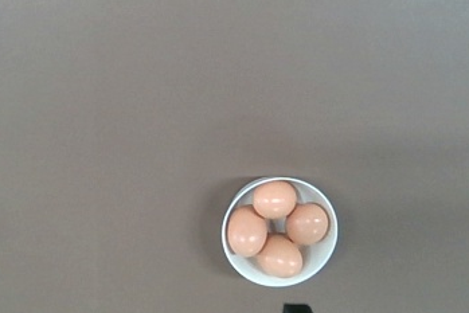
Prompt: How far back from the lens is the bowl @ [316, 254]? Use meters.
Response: ~0.55 m.

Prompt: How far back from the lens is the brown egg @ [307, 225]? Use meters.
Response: ~0.53 m.

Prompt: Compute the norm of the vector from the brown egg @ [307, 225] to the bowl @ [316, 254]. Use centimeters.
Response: ~4 cm.

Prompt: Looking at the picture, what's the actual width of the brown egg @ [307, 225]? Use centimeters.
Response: ~4 cm.

